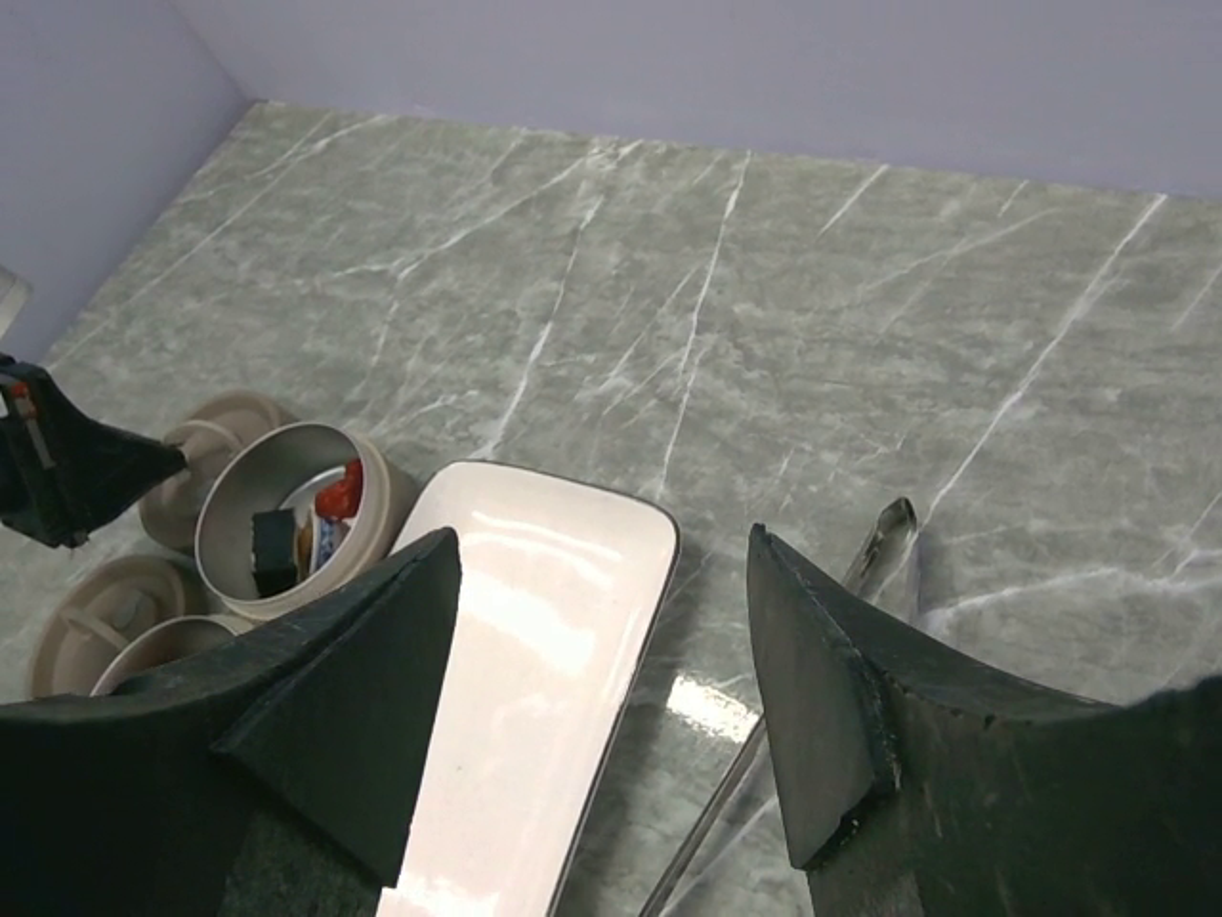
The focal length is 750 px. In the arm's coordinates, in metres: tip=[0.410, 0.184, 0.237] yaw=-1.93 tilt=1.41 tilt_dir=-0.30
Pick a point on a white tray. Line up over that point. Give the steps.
White tray: pixel (566, 562)
Where the gripper would land: (767, 737)
Error right in the picture ≈ -0.093 m
Error up in the picture ≈ 0.086 m
Picture right, in the arm's axes = (cos(yaw), sin(yaw)) = (cos(-1.93), sin(-1.93)) = (-0.352, -0.936)
Picture up, in the arm's axes = (-sin(yaw), cos(yaw)) = (0.936, -0.352)
Move = error right × picture right + error up × picture up = -0.093 × (-0.352, -0.936) + 0.086 × (0.936, -0.352) = (0.113, 0.057) m
New position = tip + move = (0.410, 0.184) + (0.113, 0.057) = (0.523, 0.241) m
Distance to move = √(0.113² + 0.057²) = 0.127 m
Lined up before moving (within 0.02 m)? 0.127 ≥ 0.02, so no
